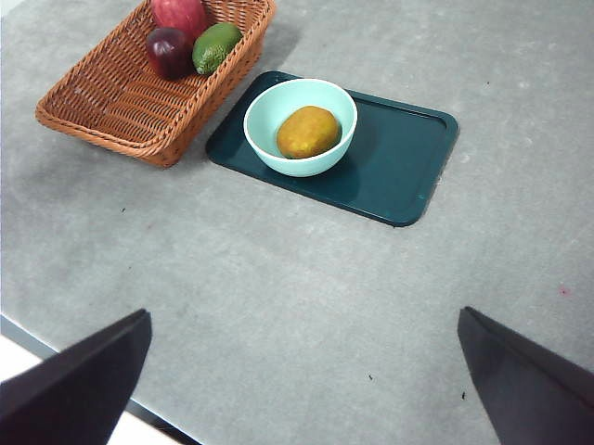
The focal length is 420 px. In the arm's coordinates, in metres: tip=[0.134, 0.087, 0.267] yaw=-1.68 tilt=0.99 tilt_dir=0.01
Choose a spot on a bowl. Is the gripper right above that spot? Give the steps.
Bowl: at (268, 110)
Where the gripper would land: (358, 442)
Error right in the picture ~ -0.073 m
Error up in the picture ~ 0.323 m
Picture right, in the arm's axes = (cos(yaw), sin(yaw)) = (cos(-1.68), sin(-1.68)) = (-0.109, -0.994)
Picture up, in the arm's axes = (-sin(yaw), cos(yaw)) = (0.994, -0.109)
Move = error right * picture right + error up * picture up = -0.073 * (-0.109, -0.994) + 0.323 * (0.994, -0.109) = (0.329, 0.037) m
Target = tip + move = (0.134, 0.087) + (0.329, 0.037) = (0.463, 0.124) m
Length of the move = sqrt(0.329**2 + 0.037**2) = 0.331 m
Lined up (within 0.02 m)? 0.331 >= 0.02, so no
